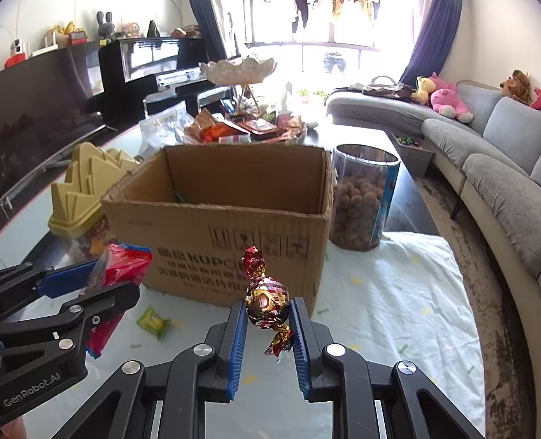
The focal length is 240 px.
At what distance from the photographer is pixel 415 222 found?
404 mm

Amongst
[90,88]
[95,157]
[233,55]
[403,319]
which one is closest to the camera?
[403,319]

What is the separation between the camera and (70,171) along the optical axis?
27.9 cm

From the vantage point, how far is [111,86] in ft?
4.238

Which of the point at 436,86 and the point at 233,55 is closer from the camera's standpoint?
the point at 436,86

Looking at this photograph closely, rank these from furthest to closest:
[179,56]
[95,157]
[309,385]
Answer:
[179,56] > [95,157] > [309,385]

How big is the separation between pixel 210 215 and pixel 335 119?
1776 millimetres

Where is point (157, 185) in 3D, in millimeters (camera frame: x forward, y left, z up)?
(313, 160, 51)

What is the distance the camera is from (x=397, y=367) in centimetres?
5.8

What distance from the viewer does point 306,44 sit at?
10.464ft

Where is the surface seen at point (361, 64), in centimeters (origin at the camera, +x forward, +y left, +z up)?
(313.6, -147.2, 257.6)

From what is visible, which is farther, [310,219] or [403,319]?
[403,319]

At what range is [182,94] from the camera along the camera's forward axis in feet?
5.940

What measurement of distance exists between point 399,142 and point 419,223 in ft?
4.403

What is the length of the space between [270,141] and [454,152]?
1133 mm

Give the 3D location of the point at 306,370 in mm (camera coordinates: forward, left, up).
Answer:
(66, -12, -48)

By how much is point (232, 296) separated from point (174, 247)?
85 millimetres

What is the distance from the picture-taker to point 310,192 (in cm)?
31.4

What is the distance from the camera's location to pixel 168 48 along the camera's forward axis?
5.909 feet

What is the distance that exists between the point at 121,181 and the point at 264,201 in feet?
0.633

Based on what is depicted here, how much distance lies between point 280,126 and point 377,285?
406mm

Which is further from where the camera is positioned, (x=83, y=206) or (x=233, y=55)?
(x=233, y=55)

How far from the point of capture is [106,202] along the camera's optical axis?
205 millimetres
